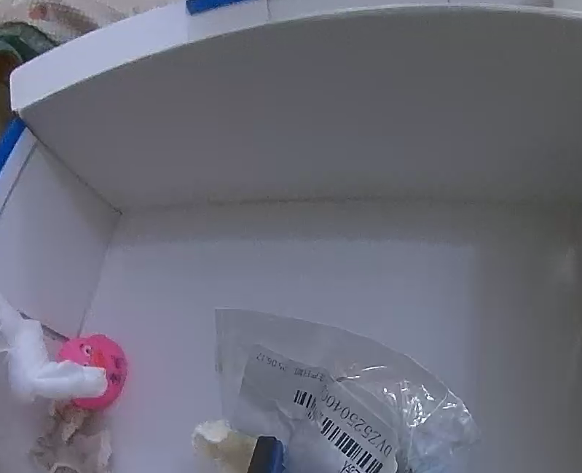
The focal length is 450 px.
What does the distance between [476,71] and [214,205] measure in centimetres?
19.0

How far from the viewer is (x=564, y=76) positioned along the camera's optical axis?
0.503 ft

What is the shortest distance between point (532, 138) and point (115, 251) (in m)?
0.280

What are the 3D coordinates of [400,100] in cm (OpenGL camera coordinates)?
(4.8, 6.3, -19.5)

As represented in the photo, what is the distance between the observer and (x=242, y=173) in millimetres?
267

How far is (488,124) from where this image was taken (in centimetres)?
18.9

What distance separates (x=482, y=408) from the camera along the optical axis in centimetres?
17.6

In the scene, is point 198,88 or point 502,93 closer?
point 502,93

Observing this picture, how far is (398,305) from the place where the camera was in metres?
0.218

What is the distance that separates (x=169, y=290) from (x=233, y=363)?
166mm

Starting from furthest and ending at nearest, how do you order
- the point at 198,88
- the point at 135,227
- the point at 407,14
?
the point at 135,227
the point at 198,88
the point at 407,14

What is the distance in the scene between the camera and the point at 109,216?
1.072ft

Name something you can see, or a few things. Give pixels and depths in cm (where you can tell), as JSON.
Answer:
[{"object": "beige ruffled scrunchie", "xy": [76, 463], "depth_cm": 21.9}, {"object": "clear plastic bag", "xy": [334, 409]}, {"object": "white cloth", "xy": [32, 361], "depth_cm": 19.3}]

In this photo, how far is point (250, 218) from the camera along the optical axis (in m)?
0.284

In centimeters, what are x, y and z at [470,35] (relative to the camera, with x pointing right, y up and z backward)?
(6.7, 8.3, -15.5)

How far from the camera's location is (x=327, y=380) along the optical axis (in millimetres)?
107

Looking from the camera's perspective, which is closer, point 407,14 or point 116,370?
point 407,14

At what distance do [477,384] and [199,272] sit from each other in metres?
0.175
